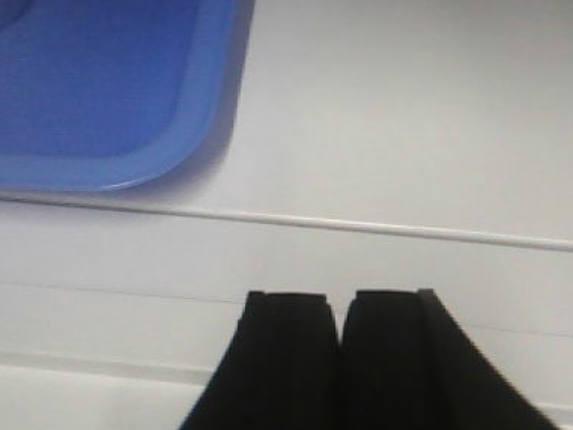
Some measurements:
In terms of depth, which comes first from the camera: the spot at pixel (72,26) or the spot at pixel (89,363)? The spot at pixel (89,363)
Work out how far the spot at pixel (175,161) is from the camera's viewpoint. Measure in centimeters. 25.5 centimetres
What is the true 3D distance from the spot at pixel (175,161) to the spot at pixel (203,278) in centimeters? 4.2 centimetres
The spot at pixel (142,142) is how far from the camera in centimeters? 29.4 centimetres
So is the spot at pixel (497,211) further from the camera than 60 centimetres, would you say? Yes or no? No
